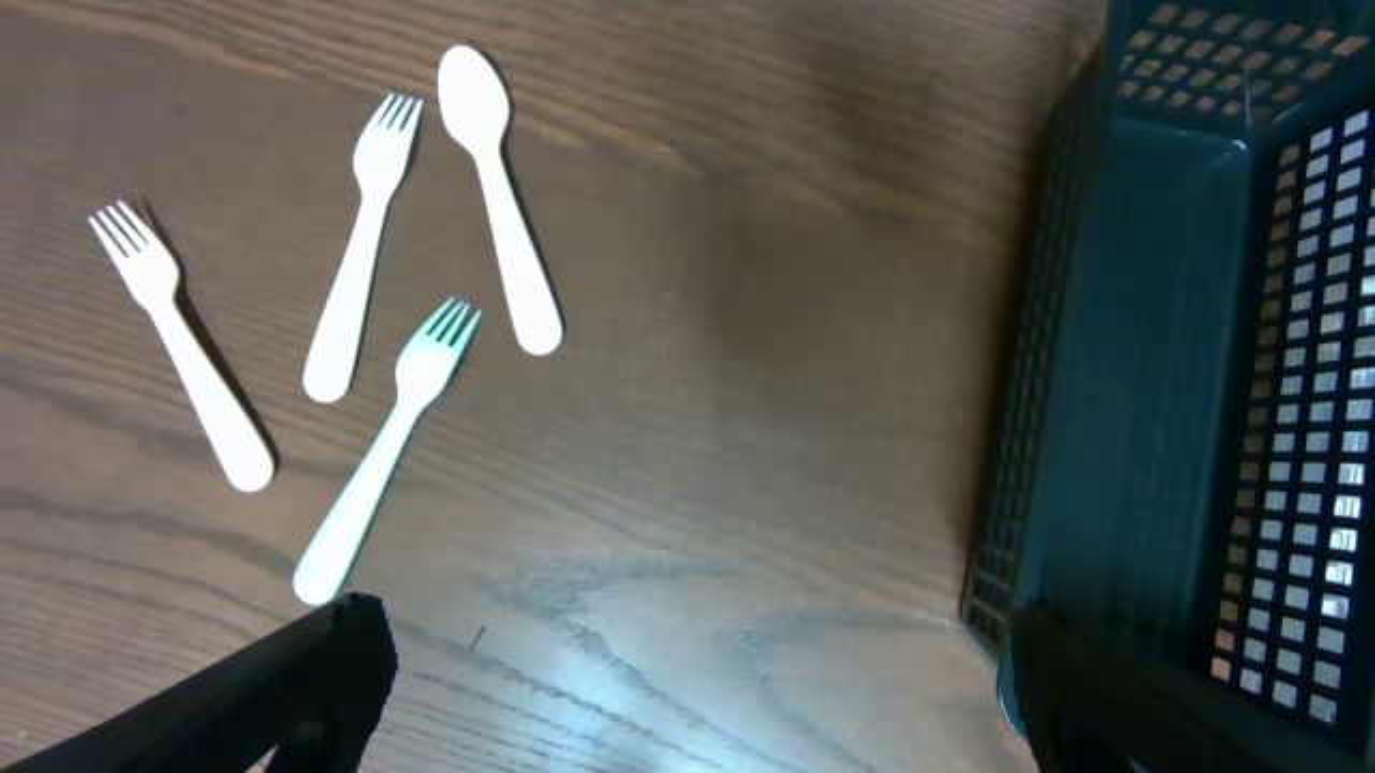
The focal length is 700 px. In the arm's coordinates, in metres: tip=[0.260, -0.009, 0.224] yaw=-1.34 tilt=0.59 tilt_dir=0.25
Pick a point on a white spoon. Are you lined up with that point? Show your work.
White spoon: pixel (475, 104)
Where the gripper would land: (694, 524)
Gap right in the picture: about -0.113 m
Gap up in the picture: about 0.207 m
Picture right, in the arm's axes = (cos(yaw), sin(yaw)) = (cos(-1.34), sin(-1.34)) = (0.229, -0.973)
Picture up, in the arm's axes = (-sin(yaw), cos(yaw)) = (0.973, 0.229)
Move = gap right * picture right + gap up * picture up = -0.113 * (0.229, -0.973) + 0.207 * (0.973, 0.229) = (0.176, 0.157) m
New position = tip + move = (0.260, -0.009) + (0.176, 0.157) = (0.436, 0.148) m
Length of the move = sqrt(0.176^2 + 0.157^2) = 0.236 m
Lined up (within 0.02 m)? 0.236 >= 0.02, so no
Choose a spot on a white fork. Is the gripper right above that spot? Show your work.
White fork: pixel (140, 256)
Where the gripper would land: (694, 524)
Gap right in the picture: about -0.281 m
Gap up in the picture: about 0.130 m
Picture right, in the arm's axes = (cos(yaw), sin(yaw)) = (cos(-1.34), sin(-1.34)) = (0.229, -0.973)
Picture up, in the arm's axes = (-sin(yaw), cos(yaw)) = (0.973, 0.229)
Move = gap right * picture right + gap up * picture up = -0.281 * (0.229, -0.973) + 0.130 * (0.973, 0.229) = (0.062, 0.303) m
New position = tip + move = (0.260, -0.009) + (0.062, 0.303) = (0.322, 0.294) m
Length of the move = sqrt(0.062^2 + 0.303^2) = 0.309 m
Lined up (within 0.02 m)? 0.309 >= 0.02, so no
